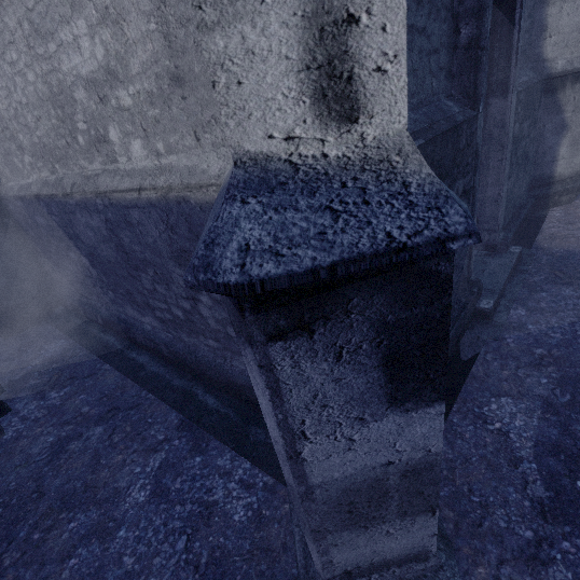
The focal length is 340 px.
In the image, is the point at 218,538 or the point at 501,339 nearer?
the point at 218,538

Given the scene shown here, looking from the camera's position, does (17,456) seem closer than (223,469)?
No

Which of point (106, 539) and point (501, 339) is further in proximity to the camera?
point (501, 339)

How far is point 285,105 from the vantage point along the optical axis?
871 mm

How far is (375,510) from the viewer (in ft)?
5.03

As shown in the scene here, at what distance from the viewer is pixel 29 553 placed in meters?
2.89

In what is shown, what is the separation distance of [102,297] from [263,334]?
5.27m

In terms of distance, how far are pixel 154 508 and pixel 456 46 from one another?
4999mm

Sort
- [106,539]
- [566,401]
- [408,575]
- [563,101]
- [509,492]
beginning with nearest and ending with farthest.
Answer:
[408,575] < [509,492] < [106,539] < [566,401] < [563,101]

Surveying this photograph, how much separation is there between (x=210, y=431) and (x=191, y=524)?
90cm

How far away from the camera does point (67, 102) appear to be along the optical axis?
334 cm

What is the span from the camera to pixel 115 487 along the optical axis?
3.27m

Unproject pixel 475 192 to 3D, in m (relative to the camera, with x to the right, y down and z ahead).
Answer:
(2.09, -1.09, 3.84)

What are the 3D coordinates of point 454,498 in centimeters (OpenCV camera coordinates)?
(126, 160, 257)

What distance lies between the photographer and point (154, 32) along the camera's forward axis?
2.19 metres

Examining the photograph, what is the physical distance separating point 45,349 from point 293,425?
6.30 meters

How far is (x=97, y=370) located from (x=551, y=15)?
29.3 feet

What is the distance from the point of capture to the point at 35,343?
620cm

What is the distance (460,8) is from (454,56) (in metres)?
0.35

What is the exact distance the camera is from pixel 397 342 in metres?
1.09

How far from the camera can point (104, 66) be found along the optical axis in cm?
270

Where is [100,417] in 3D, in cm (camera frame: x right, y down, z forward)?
(-227, 154, 417)

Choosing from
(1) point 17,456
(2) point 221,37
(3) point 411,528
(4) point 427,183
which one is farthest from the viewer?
(1) point 17,456
